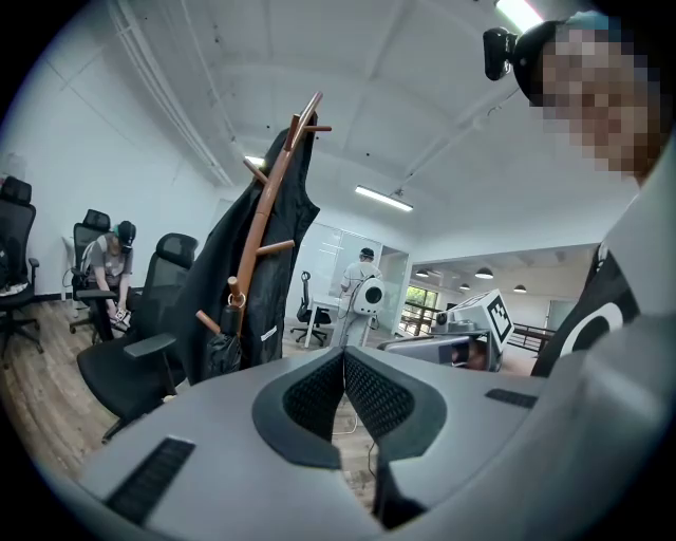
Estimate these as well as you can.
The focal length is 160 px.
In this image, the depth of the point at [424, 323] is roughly 385 centimeters.
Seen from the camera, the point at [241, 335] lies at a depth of 33 centimeters.
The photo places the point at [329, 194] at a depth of 393 centimeters.
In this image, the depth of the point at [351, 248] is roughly 405 centimeters.
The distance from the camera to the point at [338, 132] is 247 centimeters.
